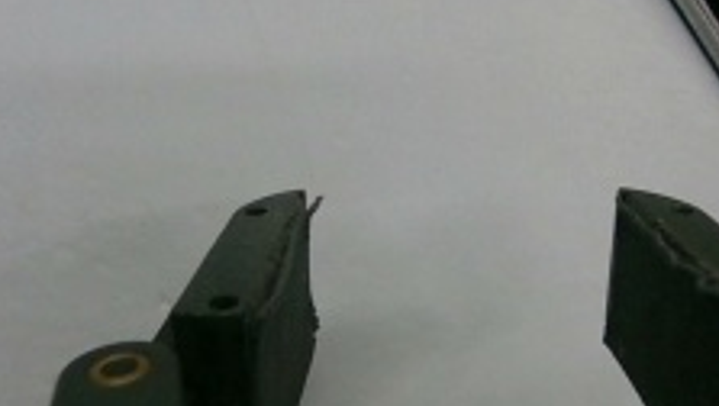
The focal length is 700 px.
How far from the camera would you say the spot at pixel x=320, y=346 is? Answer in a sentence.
In this image, the depth of the spot at pixel x=320, y=346 is roughly 0.126 m.

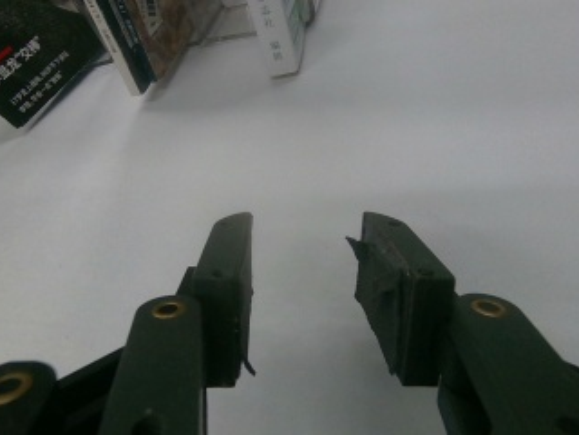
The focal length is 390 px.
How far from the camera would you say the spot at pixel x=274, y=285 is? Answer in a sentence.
In this image, the depth of the spot at pixel x=274, y=285 is roughly 0.147 m.

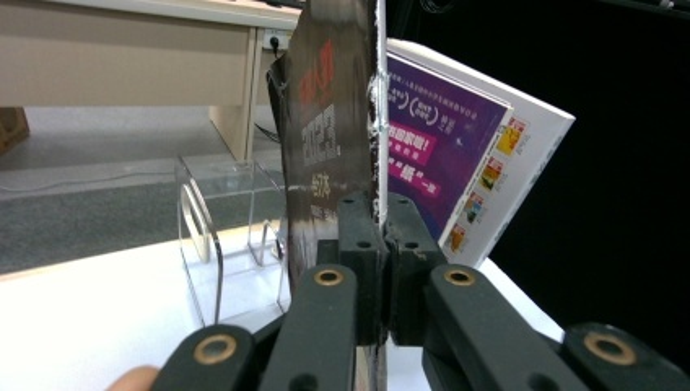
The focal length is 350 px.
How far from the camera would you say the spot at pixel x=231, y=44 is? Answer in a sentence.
In this image, the depth of the spot at pixel x=231, y=44 is roughly 1.431 m.

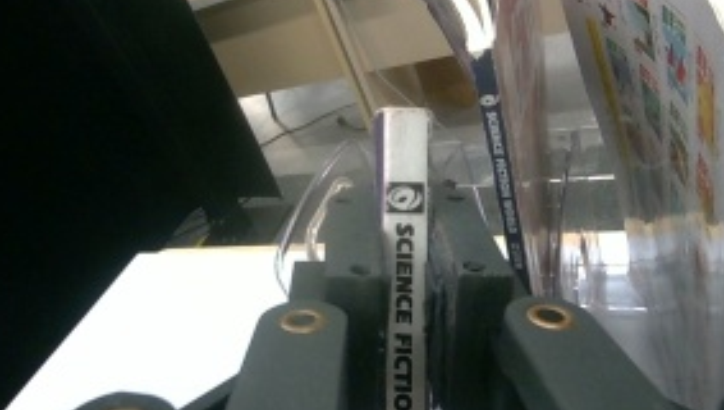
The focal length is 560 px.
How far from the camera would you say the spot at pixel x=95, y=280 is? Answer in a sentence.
In this image, the depth of the spot at pixel x=95, y=280 is roughly 1.589 m.

